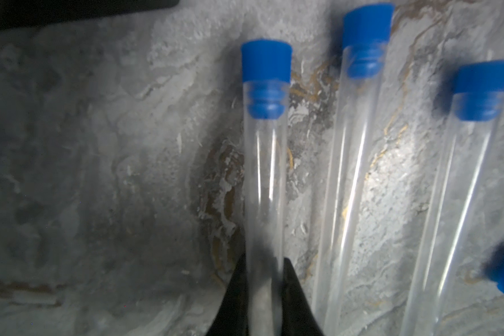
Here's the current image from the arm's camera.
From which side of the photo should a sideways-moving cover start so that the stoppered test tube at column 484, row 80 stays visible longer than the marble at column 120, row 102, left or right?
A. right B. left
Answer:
B
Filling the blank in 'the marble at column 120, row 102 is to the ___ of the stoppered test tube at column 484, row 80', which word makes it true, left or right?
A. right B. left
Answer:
B
